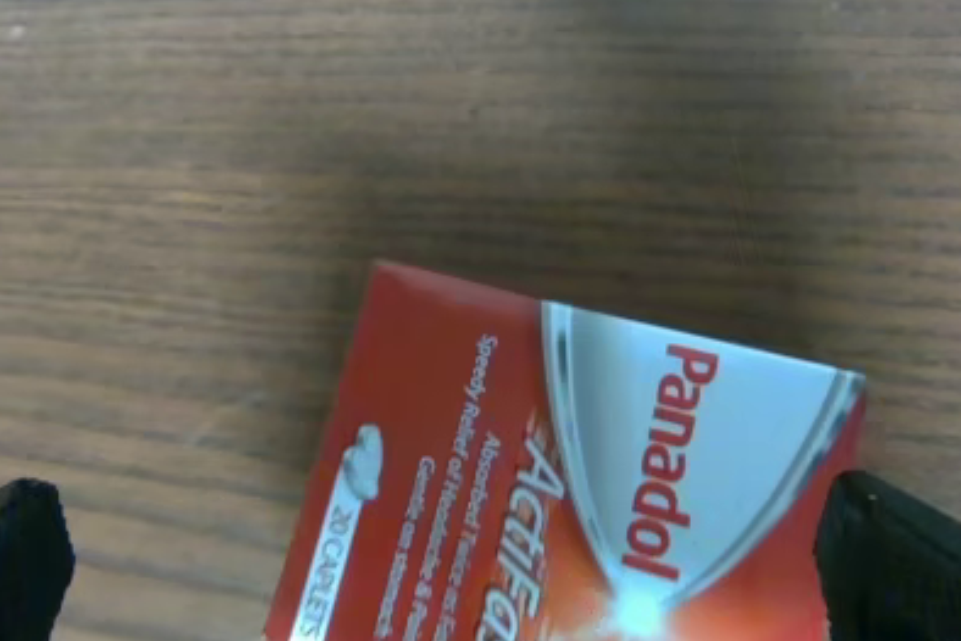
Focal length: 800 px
[request] How far apart are the jaw tips and the red Panadol box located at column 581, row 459 in inches?
[reply] Around 1.8 in, I'd say.
